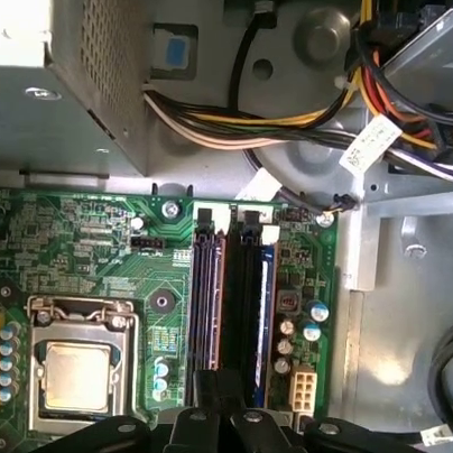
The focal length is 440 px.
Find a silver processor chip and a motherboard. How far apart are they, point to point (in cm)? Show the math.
Silver processor chip: pixel (76, 368), depth ≈ 20.8 cm
Motherboard: pixel (9, 317), depth ≈ 21.1 cm
Difference across the image ≈ 4.0 cm
Depth difference = 21.1 - 20.8 = 0.3 cm
Distance = √(difference across the image² + depth difference²) = √(4.0² + 0.3²) = 4.0 cm
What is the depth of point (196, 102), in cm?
21.3
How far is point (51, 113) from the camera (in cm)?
9.4
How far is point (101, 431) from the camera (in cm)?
10.1
